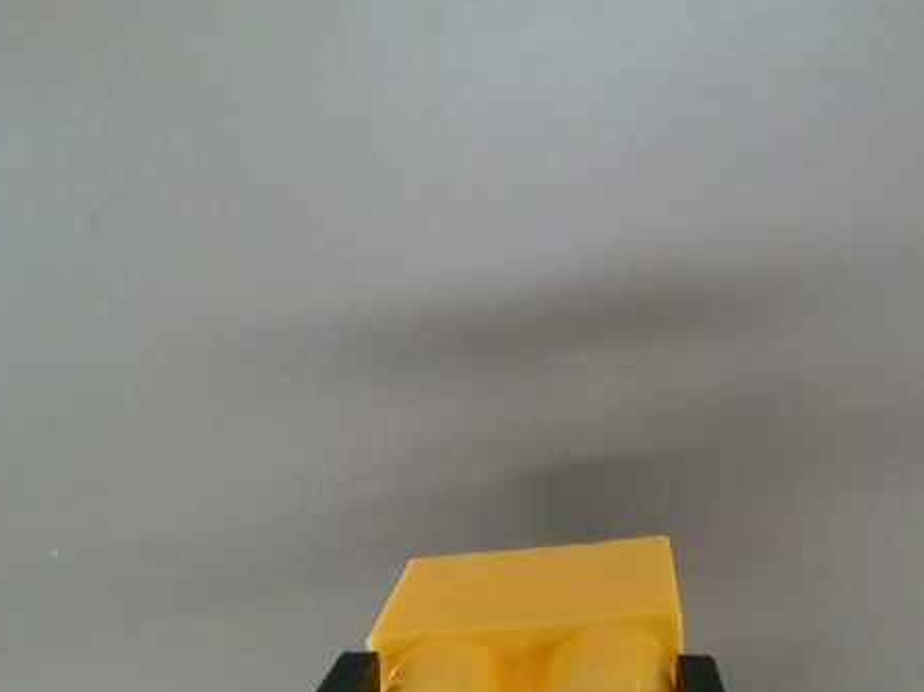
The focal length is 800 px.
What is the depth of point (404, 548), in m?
0.334
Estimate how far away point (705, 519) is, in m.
0.329
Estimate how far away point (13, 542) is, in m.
0.334
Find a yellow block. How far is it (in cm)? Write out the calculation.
Location: (521, 655)
Edges: (383, 688), (674, 667)
Span in pixels = √((674 − 383)² + (688 − 667)²) = 292 px
Physical span ≈ 5.2 cm
Depth = focal length × physical span ÷ span in pixels = 800 × 5.2 ÷ 292 = 14.2 cm
